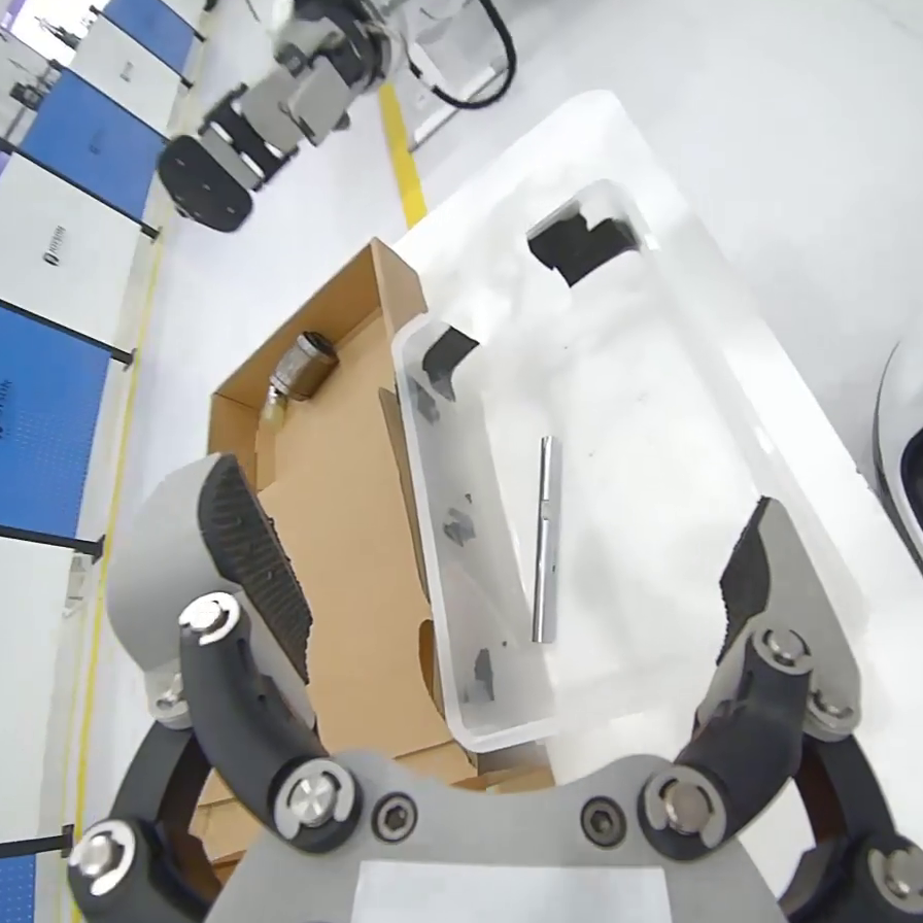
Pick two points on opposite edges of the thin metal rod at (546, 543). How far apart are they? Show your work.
Real size ≈ 14.9 cm
Opposite edges: (543, 643), (551, 437)
Size in pixels = sqrt((551 - 543)^2 + (643 - 437)^2) = 206 px
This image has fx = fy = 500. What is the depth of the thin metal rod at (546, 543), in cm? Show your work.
Distance = focal length * real size / size in pixels = 500 * 14.9 / 206 = 36.2 cm
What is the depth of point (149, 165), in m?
4.135
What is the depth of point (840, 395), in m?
0.868
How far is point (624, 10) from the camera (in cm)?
153.3
